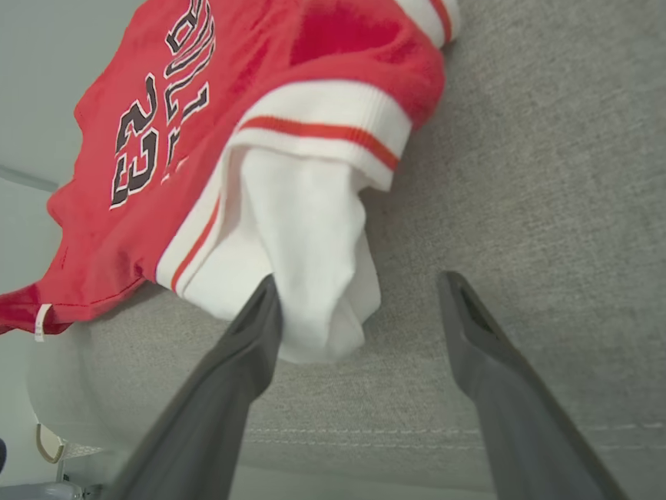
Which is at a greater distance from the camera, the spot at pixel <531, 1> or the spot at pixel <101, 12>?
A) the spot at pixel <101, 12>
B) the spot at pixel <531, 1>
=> A
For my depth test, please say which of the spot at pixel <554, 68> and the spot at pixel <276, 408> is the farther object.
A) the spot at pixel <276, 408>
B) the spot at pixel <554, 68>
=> A
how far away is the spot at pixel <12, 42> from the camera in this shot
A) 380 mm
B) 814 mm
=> B
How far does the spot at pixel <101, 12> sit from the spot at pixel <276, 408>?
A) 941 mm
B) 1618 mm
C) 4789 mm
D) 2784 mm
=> A
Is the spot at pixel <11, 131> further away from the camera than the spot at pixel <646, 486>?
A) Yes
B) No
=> A
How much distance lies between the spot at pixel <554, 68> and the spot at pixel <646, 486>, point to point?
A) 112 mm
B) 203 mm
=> A
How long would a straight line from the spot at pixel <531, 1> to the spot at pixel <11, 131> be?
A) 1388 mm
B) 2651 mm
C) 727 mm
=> A
